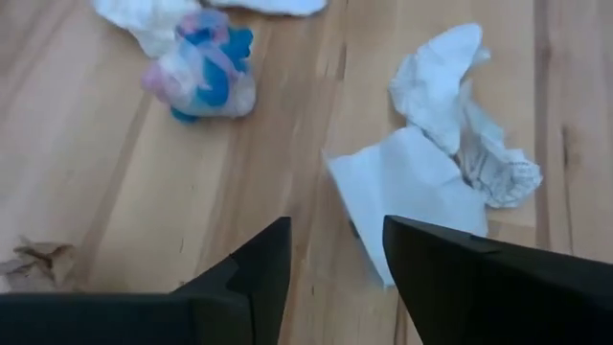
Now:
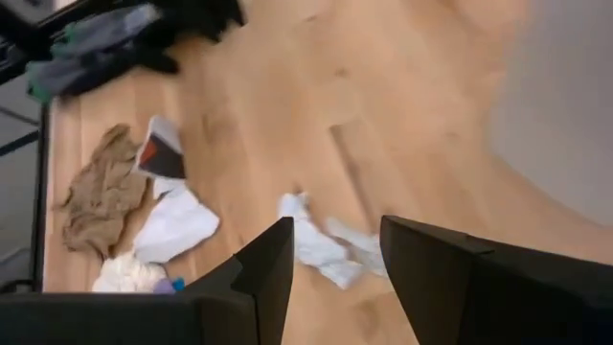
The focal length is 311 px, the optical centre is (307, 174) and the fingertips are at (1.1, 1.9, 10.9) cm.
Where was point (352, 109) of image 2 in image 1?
out of view
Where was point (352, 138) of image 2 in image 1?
[561, 18]
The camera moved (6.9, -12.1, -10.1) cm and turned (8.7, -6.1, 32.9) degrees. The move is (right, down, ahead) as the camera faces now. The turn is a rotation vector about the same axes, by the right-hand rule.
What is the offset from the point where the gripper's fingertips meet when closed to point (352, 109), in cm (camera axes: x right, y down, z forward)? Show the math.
Same point in image 1: out of view, so can't triangulate
Depth ~ 32.4 cm
Right of the camera = (x - centre x) * depth / focal length = (352 - 307) * 32.4 / 311 = 4.7 cm
Down from the camera = (y - centre y) * depth / focal length = (109 - 174) * 32.4 / 311 = -6.8 cm
Offset = (right, down, depth) - fingertips = (4.7, -6.8, 32.4) - (1.1, 1.9, 10.9) = (3.6, -8.7, 21.5) cm
Between the fingers? no
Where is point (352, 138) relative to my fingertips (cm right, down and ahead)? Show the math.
Same point in image 1: (561, 18)
Lens distortion: small
Corrected for the turn = (561, 18) rotated by (-8.7, 6.1, -32.9) degrees = (476, -54)
Parallax in y = -54 - 138 = -192 px
Pixels from centre = -54 - 174 = -228 px
Depth = (focal length * move down - pixels from centre * move ahead) / parallax = (311 * (-12.1) - (-228) * (-10.1)) / (-192) = (-3763.1 - 2302.8) / (-192) = -6065.9 / (-192) = 31.6 cm
Right of the camera = (x - centre x) * depth / focal length = (352 - 307) * 31.6 / 311 = 4.6 cm
Down from the camera = (y - centre y) * depth / focal length = (138 - 174) * 31.6 / 311 = -3.7 cm
Offset = (right, down, depth) - fingertips = (4.6, -3.7, 31.6) - (1.1, 1.9, 10.9) = (3.5, -5.6, 20.7) cm
Between the fingers? no
